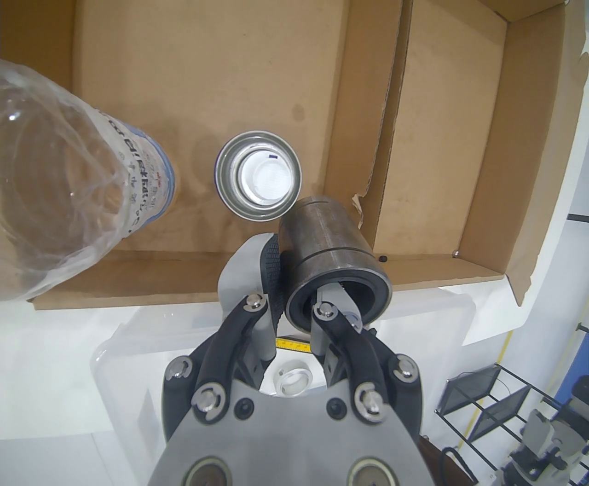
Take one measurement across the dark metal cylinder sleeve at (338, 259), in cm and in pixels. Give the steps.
Real size ≈ 4.9 cm
Edge pixels: (281, 268), (373, 255)
Apparent size = √((373 - 281)² + (268 - 255)²) = 93 px
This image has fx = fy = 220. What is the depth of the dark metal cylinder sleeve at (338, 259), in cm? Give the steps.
Depth = focal length · real size / apparent size = 220 · 4.9 / 93 = 11.6 cm
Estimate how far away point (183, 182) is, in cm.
18.0
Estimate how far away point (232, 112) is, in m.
0.17
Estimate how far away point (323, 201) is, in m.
0.14
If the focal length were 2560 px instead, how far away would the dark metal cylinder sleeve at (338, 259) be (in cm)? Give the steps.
Depth = focal length · real size / apparent size = 2560 · 4.9 / 93 = 134.9 cm
